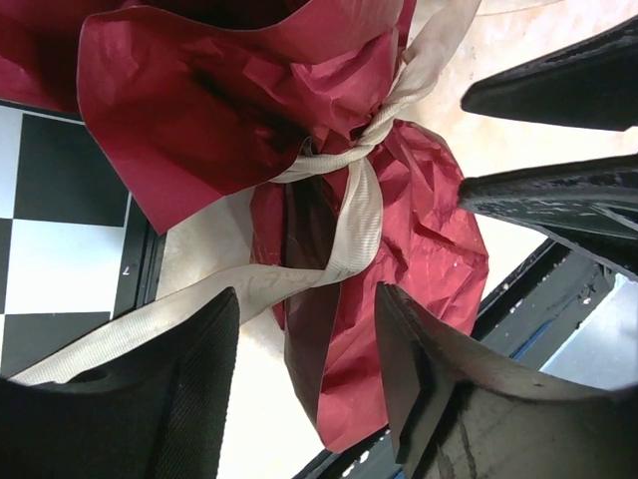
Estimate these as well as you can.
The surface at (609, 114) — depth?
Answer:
145 millimeters
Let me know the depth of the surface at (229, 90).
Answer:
124 millimeters
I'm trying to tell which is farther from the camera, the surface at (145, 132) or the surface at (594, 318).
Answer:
the surface at (594, 318)
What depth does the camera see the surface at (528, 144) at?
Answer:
320 millimeters
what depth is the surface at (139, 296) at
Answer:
175 millimeters
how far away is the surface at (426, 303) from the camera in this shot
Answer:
228 millimeters
